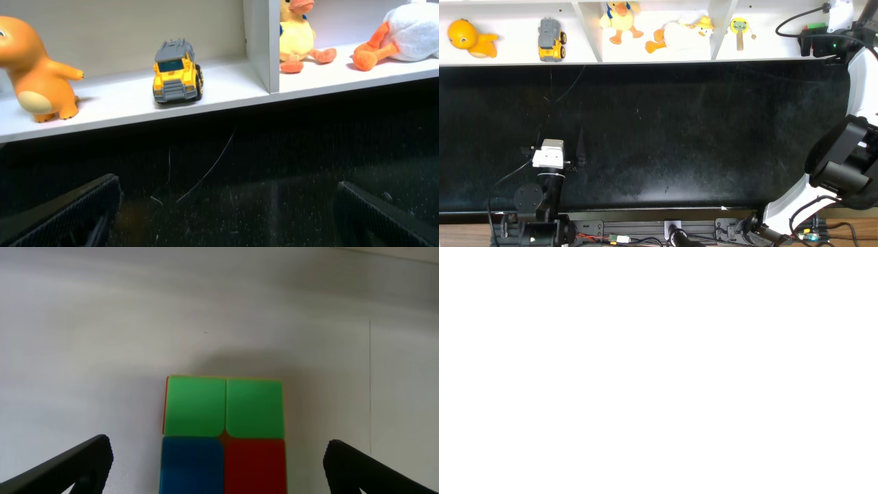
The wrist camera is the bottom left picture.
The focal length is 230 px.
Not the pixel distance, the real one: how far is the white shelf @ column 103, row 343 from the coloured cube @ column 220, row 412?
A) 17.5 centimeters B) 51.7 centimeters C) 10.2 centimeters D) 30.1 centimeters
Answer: C)
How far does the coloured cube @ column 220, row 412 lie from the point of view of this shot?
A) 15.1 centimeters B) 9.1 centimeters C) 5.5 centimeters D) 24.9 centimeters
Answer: B)
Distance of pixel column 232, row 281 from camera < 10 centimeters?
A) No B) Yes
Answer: A)
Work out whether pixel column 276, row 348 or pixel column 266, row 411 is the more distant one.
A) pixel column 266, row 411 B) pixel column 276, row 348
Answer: B)
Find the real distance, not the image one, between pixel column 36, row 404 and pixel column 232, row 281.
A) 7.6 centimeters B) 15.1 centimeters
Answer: B)
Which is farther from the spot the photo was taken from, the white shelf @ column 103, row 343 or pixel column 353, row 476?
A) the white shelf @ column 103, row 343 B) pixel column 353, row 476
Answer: A)
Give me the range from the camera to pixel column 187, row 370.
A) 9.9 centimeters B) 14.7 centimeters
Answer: B)
